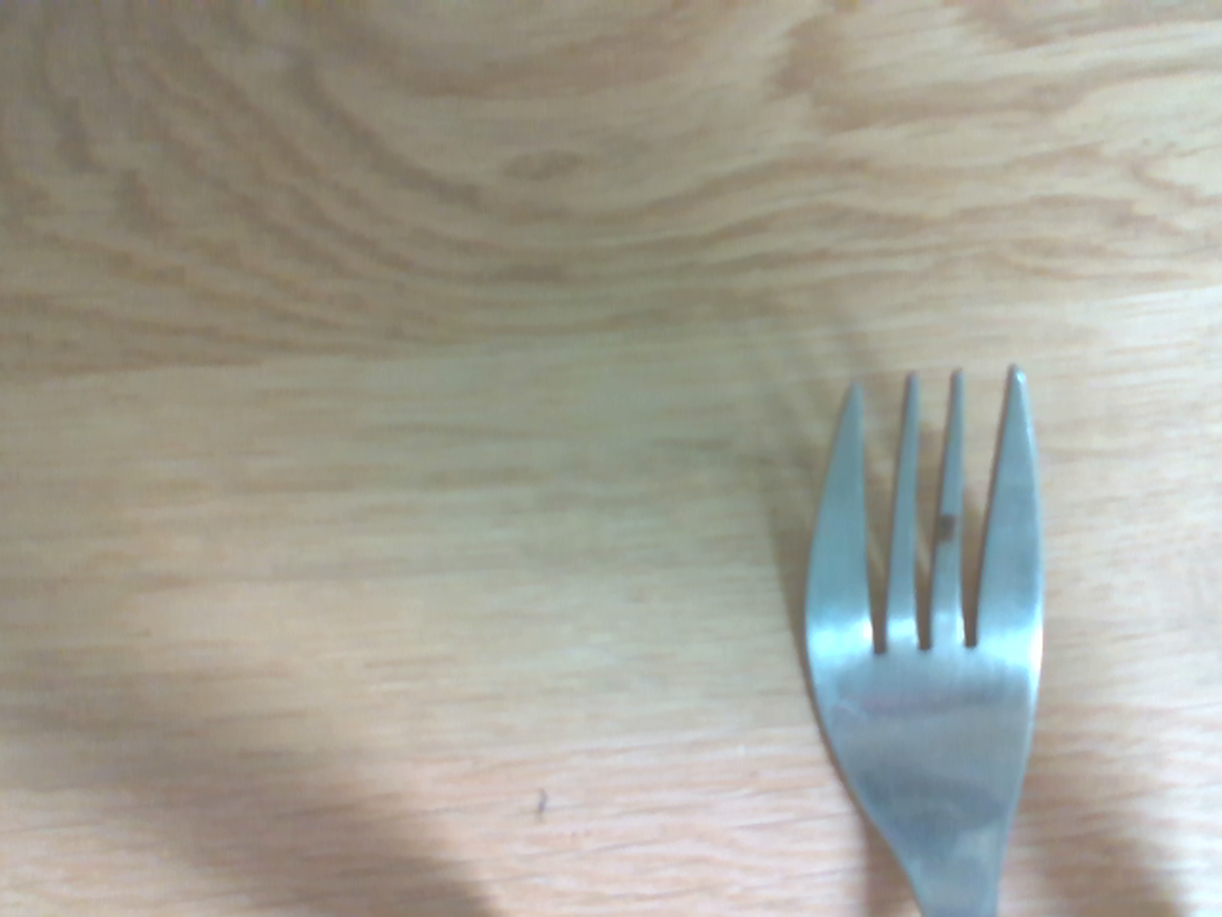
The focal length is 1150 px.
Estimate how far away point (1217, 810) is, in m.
0.145
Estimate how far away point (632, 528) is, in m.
0.142
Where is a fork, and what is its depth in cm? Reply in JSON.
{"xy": [927, 707], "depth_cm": 13.9}
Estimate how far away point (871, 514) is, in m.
0.142
